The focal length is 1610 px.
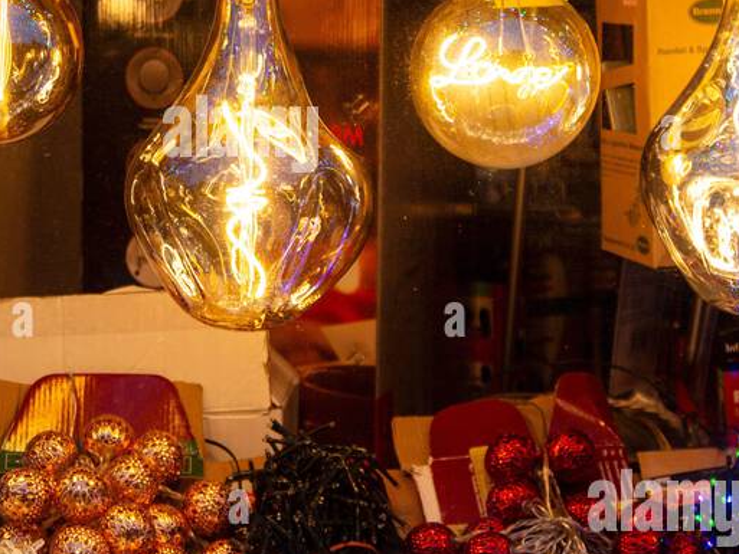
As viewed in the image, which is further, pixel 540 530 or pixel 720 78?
pixel 540 530

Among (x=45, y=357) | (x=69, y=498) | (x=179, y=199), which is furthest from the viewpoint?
(x=45, y=357)

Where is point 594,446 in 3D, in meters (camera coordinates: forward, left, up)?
(2.31, -0.31, -0.24)

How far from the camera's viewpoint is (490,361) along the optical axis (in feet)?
9.69

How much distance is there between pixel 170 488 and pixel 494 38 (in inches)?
37.4

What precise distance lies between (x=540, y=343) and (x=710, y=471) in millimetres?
604

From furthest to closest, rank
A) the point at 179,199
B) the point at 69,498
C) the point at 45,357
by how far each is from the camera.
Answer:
the point at 45,357 → the point at 69,498 → the point at 179,199

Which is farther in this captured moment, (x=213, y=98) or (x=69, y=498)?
(x=69, y=498)

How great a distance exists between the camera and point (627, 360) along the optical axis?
9.58 feet

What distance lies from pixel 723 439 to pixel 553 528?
0.70m

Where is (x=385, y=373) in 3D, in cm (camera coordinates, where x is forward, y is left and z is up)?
(289, -3, -17)

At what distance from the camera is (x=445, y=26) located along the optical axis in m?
1.62

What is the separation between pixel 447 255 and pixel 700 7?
69cm

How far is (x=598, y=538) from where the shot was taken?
2194mm

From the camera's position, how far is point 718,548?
2155 millimetres

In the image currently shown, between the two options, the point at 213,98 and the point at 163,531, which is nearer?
the point at 213,98

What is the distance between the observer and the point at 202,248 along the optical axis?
1.59m

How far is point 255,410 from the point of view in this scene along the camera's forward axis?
2604 mm

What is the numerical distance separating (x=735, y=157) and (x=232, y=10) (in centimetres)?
52

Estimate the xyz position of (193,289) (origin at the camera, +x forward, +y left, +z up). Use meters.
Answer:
(1.62, 0.18, -0.01)

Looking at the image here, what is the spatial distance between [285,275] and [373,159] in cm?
127

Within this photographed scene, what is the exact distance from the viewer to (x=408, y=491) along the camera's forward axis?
2.41 m

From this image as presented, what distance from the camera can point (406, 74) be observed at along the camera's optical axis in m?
2.87
